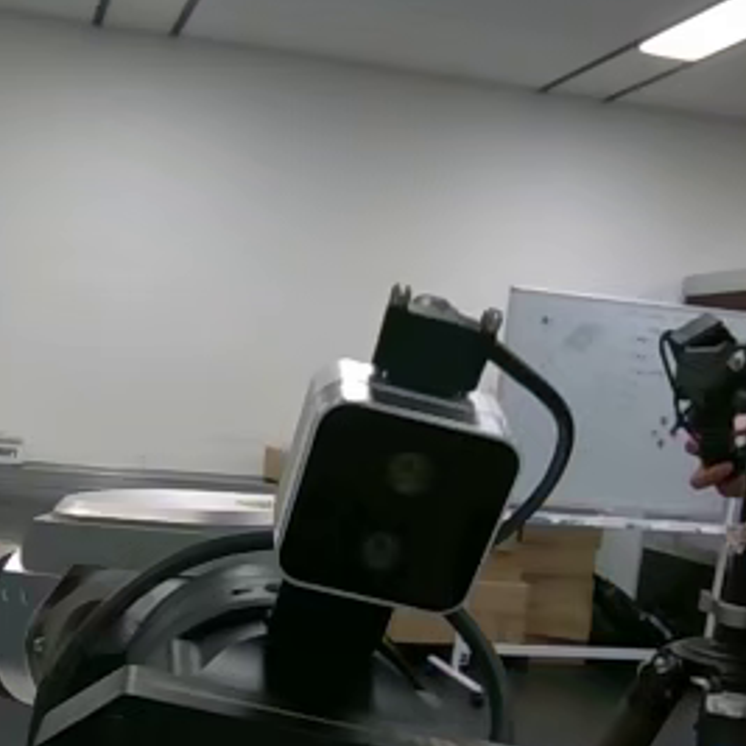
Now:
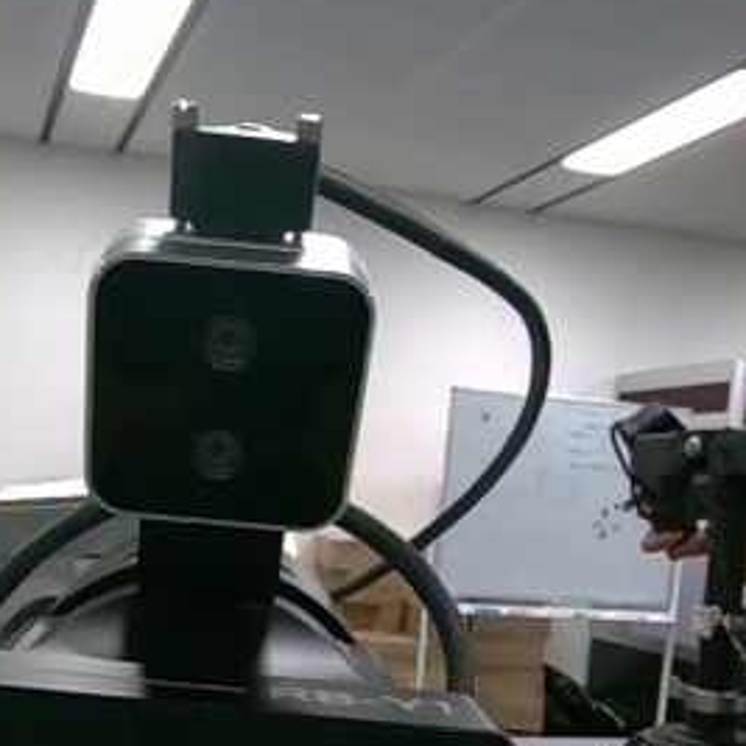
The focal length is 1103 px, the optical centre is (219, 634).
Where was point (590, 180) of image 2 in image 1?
[669, 66]
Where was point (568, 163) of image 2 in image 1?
[646, 48]
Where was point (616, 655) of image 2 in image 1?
[667, 566]
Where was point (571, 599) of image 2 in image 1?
[624, 508]
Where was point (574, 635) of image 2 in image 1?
[625, 545]
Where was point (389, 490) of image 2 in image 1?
hidden
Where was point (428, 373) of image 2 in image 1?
[488, 271]
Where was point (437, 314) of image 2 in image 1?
[499, 210]
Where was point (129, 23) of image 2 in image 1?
out of view
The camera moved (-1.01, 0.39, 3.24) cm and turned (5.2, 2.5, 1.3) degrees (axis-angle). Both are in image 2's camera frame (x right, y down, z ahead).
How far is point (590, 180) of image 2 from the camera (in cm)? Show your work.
Match in image 1: (669, 66)
Lens distortion: too large to triangulate
Depth by eye ≈ 499.5 cm
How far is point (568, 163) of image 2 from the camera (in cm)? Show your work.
Match in image 1: (646, 48)
Lens distortion: too large to triangulate
Depth by eye ≈ 475.8 cm
